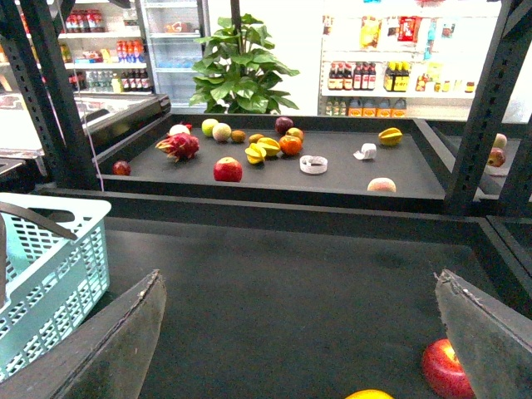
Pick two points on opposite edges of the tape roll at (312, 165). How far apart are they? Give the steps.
Actual span ~ 9.1 cm
Edge pixels: (300, 165), (327, 165)
Apparent span = 327 - 300 = 27 px
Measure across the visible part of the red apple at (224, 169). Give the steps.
Actual span ~ 8.9 cm
Edge pixels: (214, 169), (242, 169)
Apparent span = 242 - 214 = 28 px
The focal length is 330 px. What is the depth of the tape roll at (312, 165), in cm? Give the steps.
Depth = focal length * actual span / apparent span = 330 * 9.1 / 27 = 111.2 cm
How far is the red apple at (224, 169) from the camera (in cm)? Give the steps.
Depth = focal length * actual span / apparent span = 330 * 8.9 / 28 = 104.9 cm
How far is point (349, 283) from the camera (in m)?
0.68
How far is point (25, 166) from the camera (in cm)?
92.2
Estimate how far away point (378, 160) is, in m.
1.20
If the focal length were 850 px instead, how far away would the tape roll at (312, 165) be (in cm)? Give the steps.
Depth = focal length * actual span / apparent span = 850 * 9.1 / 27 = 286.5 cm
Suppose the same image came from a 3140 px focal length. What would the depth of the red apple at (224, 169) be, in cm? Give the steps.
Depth = focal length * actual span / apparent span = 3140 * 8.9 / 28 = 998.1 cm
